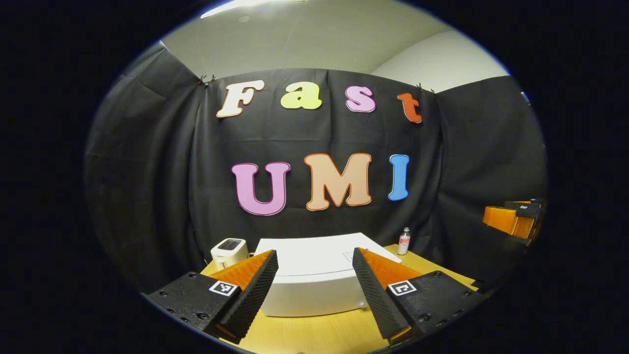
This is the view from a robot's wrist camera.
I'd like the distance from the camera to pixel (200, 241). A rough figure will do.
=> Looking through the camera, pixel (200, 241) is about 71cm away.
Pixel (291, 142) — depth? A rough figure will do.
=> From where the picture was taken, pixel (291, 142) is about 80cm away.
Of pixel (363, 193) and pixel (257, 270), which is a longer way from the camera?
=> Of pixel (363, 193) and pixel (257, 270), the one farther from the camera is pixel (363, 193).
